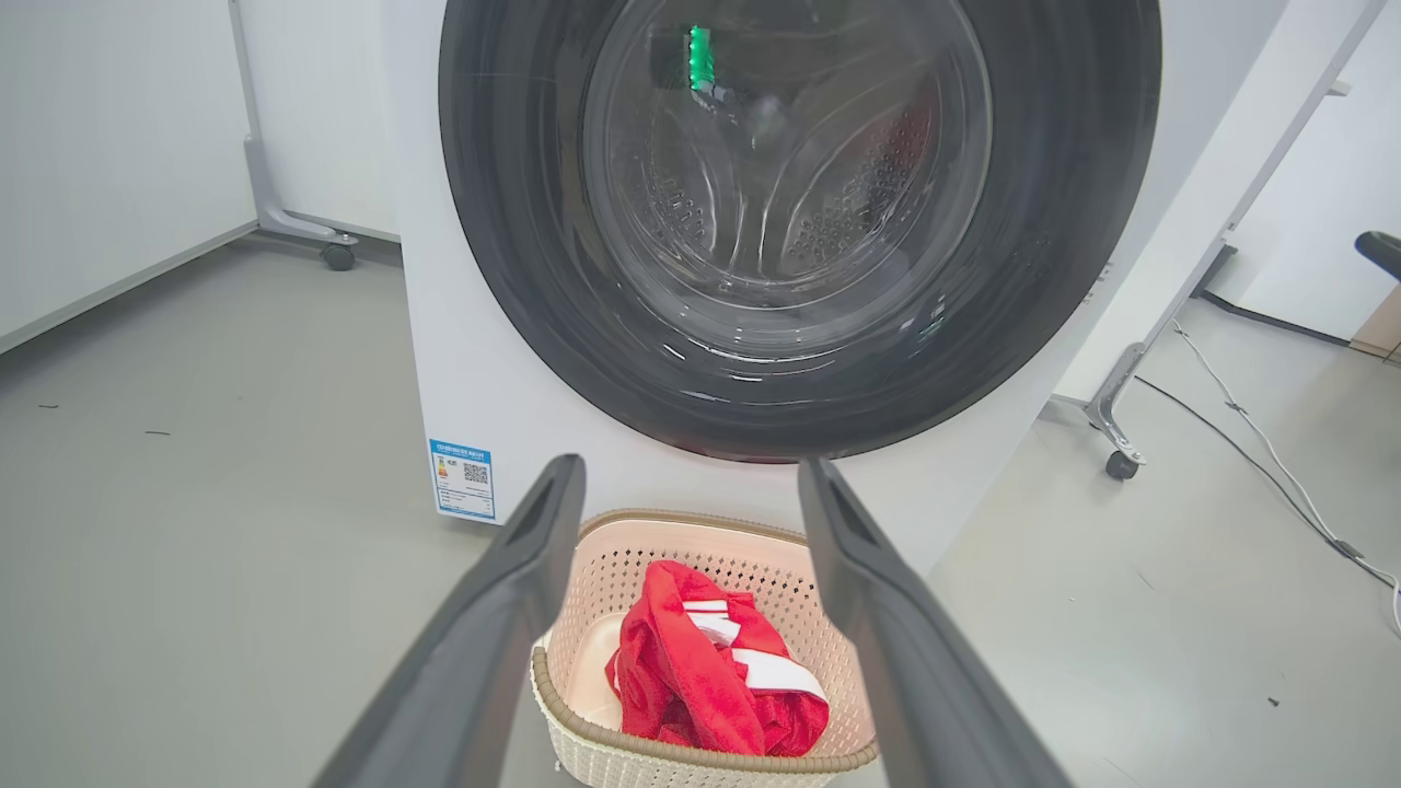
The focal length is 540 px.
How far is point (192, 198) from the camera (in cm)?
88.7
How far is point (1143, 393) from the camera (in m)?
1.524
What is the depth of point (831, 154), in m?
0.412
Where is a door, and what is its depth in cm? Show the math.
Location: (514, 219)
Opposite edges: (465, 232), (1121, 232)
Span in pixels = 1121 - 465 = 656 px
Actual span ≈ 47.4 cm
Distance from the camera = focal length * actual span / span in pixels = 540 * 47.4 / 656 = 39.0 cm
